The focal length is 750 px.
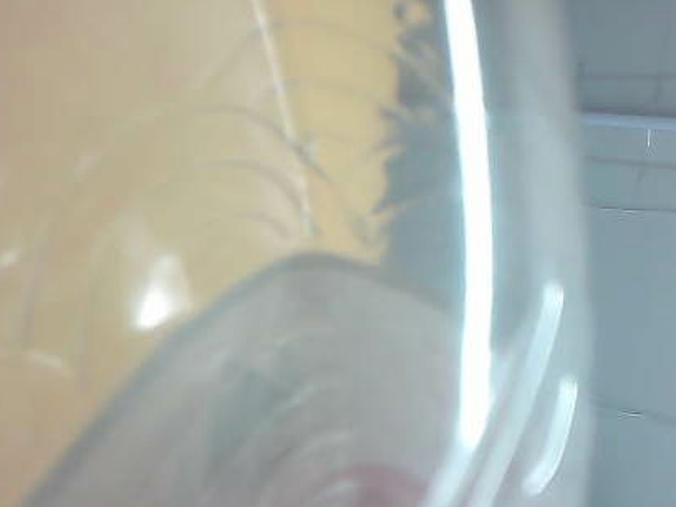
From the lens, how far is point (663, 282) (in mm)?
1539

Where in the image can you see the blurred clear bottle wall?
(348,413)

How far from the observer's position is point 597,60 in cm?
157.5

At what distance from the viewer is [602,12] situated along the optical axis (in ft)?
5.151

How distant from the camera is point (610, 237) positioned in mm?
1572

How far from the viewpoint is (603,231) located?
5.172 ft

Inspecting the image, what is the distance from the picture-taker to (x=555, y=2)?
5.251 ft

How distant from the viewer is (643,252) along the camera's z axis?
1.551 m

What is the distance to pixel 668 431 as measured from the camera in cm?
154.3
